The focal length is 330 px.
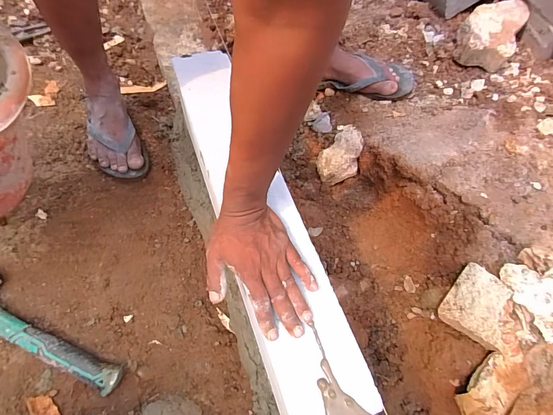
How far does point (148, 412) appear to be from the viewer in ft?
1.668

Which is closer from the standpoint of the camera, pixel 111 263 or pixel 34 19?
pixel 111 263

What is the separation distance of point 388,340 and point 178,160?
54.7cm

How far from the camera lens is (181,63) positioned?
0.587 m

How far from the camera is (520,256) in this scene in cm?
56.8

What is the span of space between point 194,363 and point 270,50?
1.702 ft

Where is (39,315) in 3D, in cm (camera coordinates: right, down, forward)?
(-39.3, 17.8, 54.3)

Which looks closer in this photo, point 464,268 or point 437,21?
point 464,268

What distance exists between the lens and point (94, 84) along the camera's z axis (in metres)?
0.646

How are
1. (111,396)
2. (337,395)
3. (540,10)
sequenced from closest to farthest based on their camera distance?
(337,395) < (111,396) < (540,10)

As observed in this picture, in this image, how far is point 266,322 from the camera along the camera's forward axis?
37.6 centimetres

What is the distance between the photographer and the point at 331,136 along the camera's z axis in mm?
788

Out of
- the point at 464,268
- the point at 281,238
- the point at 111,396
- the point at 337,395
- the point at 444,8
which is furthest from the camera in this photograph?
the point at 444,8

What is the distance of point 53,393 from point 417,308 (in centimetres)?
61.5

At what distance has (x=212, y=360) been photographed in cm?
57.3

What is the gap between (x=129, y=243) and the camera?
624mm

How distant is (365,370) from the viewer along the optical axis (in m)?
0.376

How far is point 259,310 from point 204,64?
439 millimetres

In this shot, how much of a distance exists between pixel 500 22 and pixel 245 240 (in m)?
0.812

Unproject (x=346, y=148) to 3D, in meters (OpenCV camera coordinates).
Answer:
(0.147, -0.125, 0.711)

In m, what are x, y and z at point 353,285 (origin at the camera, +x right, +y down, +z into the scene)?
(0.151, 0.154, 0.661)

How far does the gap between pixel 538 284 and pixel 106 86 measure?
33.14 inches

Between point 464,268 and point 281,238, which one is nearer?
point 281,238
